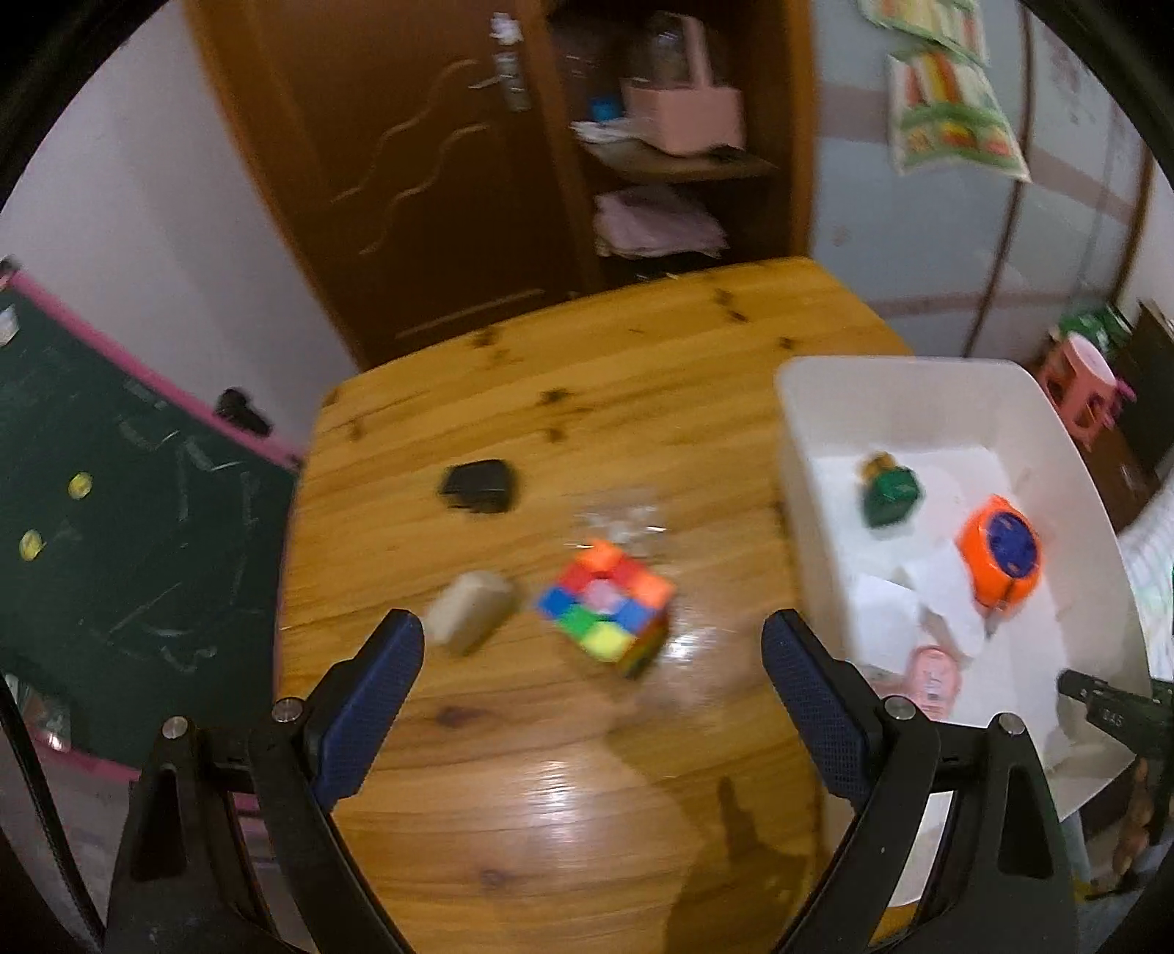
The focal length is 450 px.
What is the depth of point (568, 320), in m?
0.489
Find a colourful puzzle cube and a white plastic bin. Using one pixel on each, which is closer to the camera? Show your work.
Colourful puzzle cube: pixel (609, 601), depth ≈ 24.0 cm
White plastic bin: pixel (931, 415), depth ≈ 28.7 cm
Comparison: 24.0 < 28.7
Closer to the camera: colourful puzzle cube
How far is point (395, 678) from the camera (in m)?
0.093
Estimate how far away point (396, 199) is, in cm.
104.6
